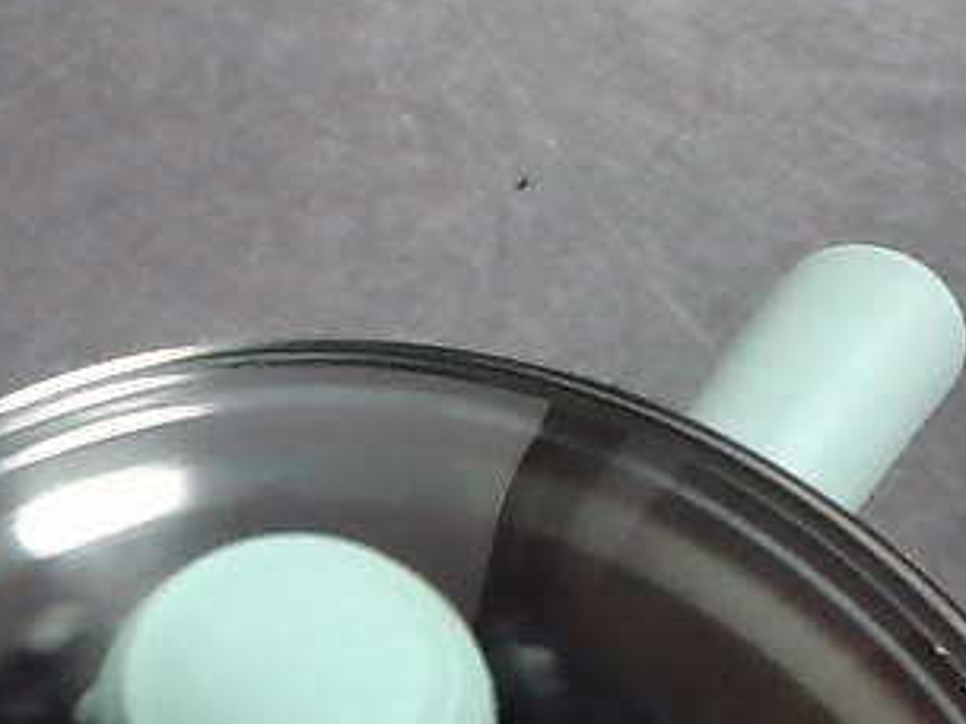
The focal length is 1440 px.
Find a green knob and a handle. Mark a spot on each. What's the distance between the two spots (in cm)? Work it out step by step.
Green knob: pixel (303, 716), depth ≈ 10.4 cm
Handle: pixel (837, 366), depth ≈ 22.2 cm
Offset across the image ≈ 8.6 cm
Depth offset = 22.2 - 10.4 = 11.8 cm
Distance = sqrt(offset across the image^2 + depth offset^2) = sqrt(8.6^2 + 11.8^2) = 14.6 cm
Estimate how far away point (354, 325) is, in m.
0.406
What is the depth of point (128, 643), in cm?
10.9
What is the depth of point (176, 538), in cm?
19.1
